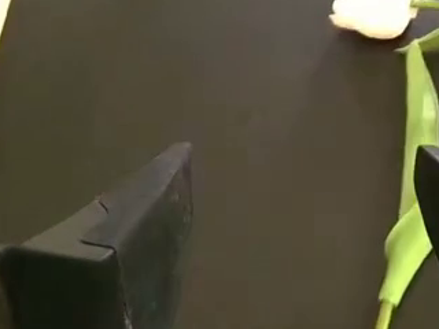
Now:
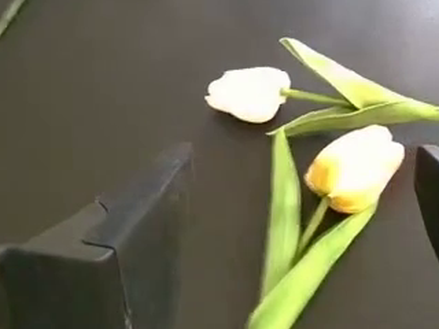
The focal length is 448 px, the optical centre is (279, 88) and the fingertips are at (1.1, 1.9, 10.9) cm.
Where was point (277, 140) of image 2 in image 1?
[410, 55]
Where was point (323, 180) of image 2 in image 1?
out of view
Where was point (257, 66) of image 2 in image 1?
out of view
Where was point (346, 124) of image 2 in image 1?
out of view
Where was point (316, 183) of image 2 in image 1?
out of view
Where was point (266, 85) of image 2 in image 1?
out of view
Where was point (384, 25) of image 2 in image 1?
out of view
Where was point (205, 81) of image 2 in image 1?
out of view
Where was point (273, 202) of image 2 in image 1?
[409, 120]
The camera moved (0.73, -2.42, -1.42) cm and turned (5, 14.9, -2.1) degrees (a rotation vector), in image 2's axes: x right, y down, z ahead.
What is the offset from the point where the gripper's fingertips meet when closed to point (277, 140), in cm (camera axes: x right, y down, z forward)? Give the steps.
In image 1: (410, 55)
Lens distortion: small
Corrected for the turn = (410, 55) rotated by (-5, -14.9, 2.1) degrees = (290, 97)
Shift in y = 97 - 140 = -43 px
Pixels from centre = 97 - 88 = 9 px
Depth = (focal length * move down - pixels from centre * move ahead) / shift = (448 * (-2.42) - 9 * (-1.42)) / (-43) = (-1084.16 - (-12.78)) / (-43) = -1071.38 / (-43) = 24.9 cm
Right of the camera = (x - centre x) * depth / focal length = (277 - 279) * 24.9 / 448 = -0.1 cm
Down from the camera = (y - centre y) * depth / focal length = (140 - 88) * 24.9 / 448 = 2.9 cm
From the fingertips = (right, down, depth) - fingertips = (-0.1, 2.9, 24.9) - (1.1, 1.9, 10.9) = (-1.2, 1.0, 14.0) cm
Between the fingers? no
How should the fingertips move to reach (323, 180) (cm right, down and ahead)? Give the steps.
In image 1: out of view, so can't triangulate
Depth by eye: about 21.5 cm
Right of the camera = (x - centre x) * depth / focal length = (323 - 279) * 21.5 / 448 = 2.1 cm
Down from the camera = (y - centre y) * depth / focal length = (180 - 88) * 21.5 / 448 = 4.4 cm
From the fingertips = (right, down, depth) - fingertips = (2.1, 4.4, 21.5) - (1.1, 1.9, 10.9) = (1.0, 2.5, 10.6) cm
Between the fingers? no
